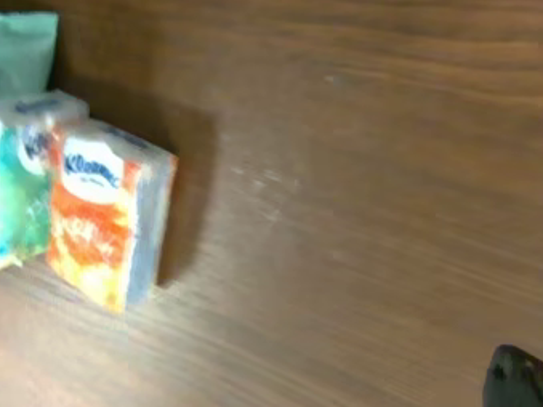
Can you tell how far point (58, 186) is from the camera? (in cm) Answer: 21.8 centimeters or so.
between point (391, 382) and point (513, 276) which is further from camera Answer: The farther one is point (391, 382).
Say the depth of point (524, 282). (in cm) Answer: It's roughly 16.8 centimeters from the lens.
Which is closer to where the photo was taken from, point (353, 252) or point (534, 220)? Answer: Point (534, 220), by the look of it.
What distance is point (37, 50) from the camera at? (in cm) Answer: Its depth is about 22.6 centimeters.
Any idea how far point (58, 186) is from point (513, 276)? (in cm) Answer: 17.7 centimeters
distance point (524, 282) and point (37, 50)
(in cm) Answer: I get 21.5 centimeters.
